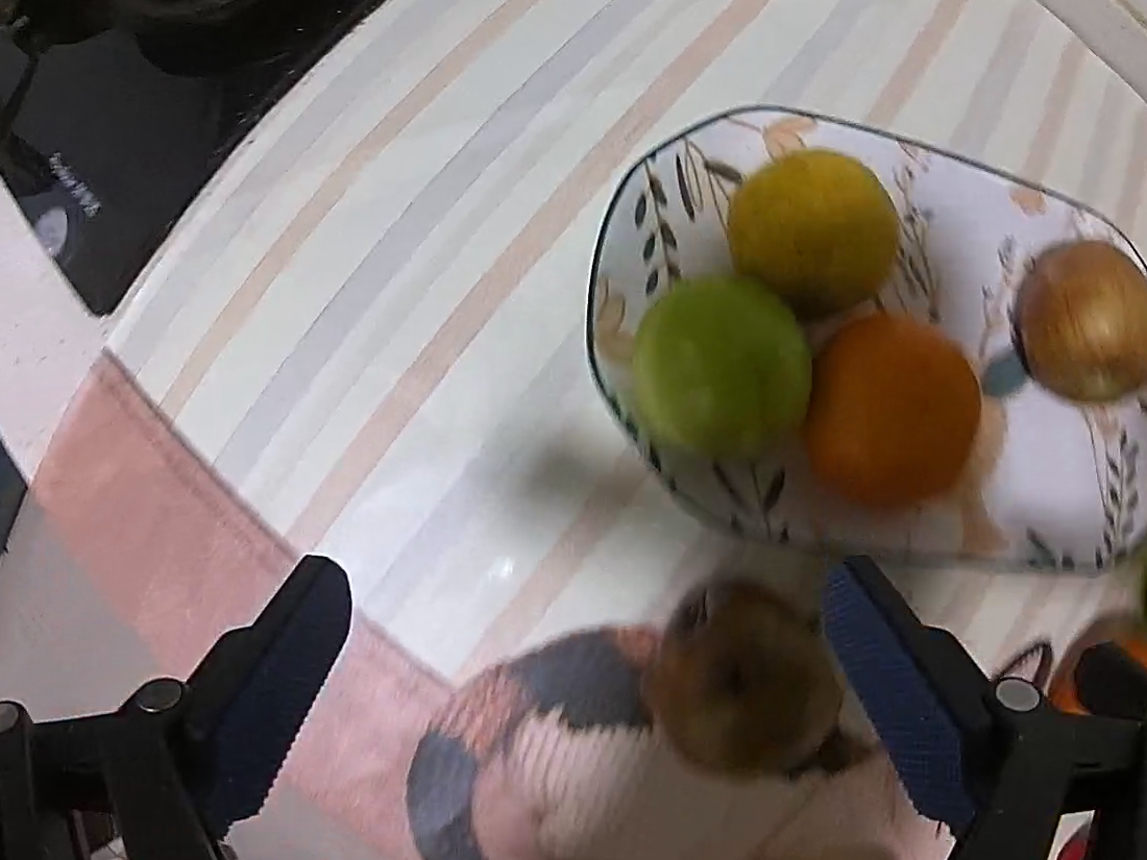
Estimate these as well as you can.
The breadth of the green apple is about 5.4 cm.
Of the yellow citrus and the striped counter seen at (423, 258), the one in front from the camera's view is the yellow citrus.
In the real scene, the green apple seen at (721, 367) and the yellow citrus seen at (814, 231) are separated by 5.3 cm, point to point.
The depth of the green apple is 17.4 cm.
